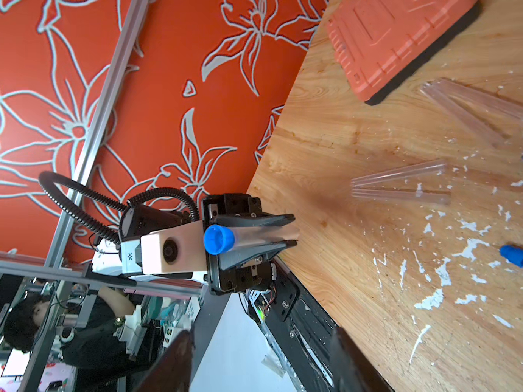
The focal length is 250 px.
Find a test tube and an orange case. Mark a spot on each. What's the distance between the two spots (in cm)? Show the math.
Test tube: at (435, 166), depth ≈ 34.6 cm
Orange case: at (395, 20), depth ≈ 41.6 cm
Difference across the image ≈ 23.1 cm
Depth difference = 41.6 - 34.6 = 7.0 cm
Total distance = √(difference across the image² + depth difference²) = √(23.1² + 7.0²) = 24.1 cm
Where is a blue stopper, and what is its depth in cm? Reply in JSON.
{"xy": [514, 254], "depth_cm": 25.5}
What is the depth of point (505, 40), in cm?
32.8
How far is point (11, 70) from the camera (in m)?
0.53
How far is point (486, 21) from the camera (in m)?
0.35
